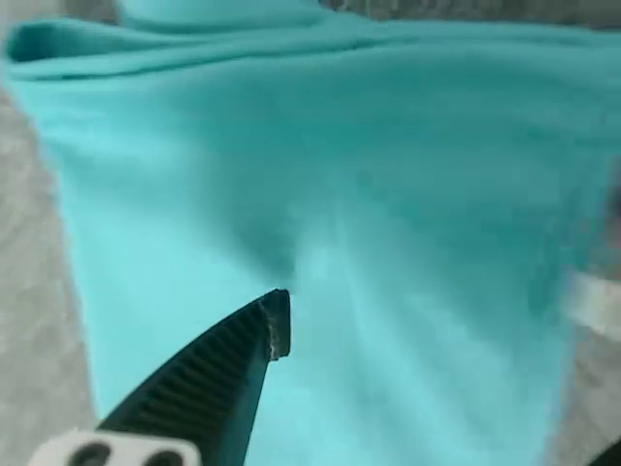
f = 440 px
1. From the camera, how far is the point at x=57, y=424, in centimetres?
19.0 centimetres
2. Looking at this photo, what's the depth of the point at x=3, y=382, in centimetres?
18.7 centimetres
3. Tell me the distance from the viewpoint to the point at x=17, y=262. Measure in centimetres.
16.5 centimetres
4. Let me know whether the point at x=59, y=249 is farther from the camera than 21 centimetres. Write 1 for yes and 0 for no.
0
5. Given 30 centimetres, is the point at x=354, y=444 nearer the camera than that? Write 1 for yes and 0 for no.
1
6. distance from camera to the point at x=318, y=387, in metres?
0.150 metres
